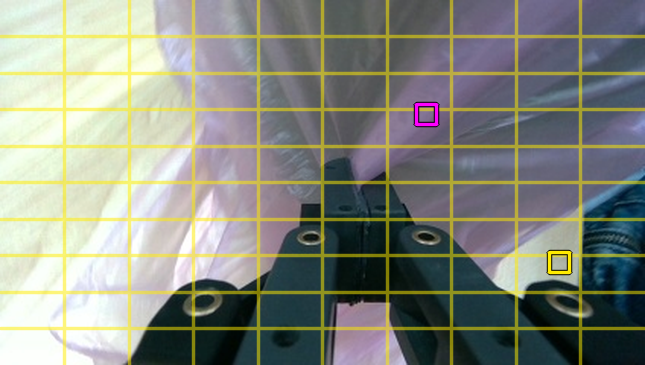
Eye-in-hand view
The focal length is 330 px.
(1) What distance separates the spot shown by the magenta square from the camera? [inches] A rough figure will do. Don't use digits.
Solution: five inches
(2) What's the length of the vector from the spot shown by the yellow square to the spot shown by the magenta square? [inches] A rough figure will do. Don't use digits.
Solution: five inches
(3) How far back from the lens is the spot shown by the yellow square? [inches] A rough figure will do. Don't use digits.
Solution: seven inches
